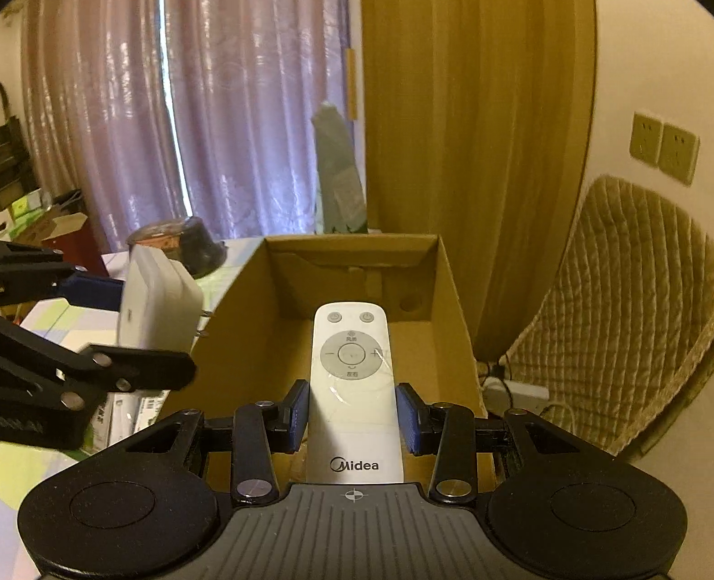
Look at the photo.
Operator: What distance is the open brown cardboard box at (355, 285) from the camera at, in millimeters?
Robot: 424 mm
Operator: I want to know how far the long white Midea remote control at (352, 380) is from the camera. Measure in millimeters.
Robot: 145 mm
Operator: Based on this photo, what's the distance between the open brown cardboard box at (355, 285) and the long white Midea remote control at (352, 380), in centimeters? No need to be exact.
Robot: 28 cm
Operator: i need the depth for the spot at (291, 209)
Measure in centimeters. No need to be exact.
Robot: 155 cm
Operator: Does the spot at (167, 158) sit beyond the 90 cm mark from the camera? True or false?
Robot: true
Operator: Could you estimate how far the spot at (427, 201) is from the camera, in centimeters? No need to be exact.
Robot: 68 cm
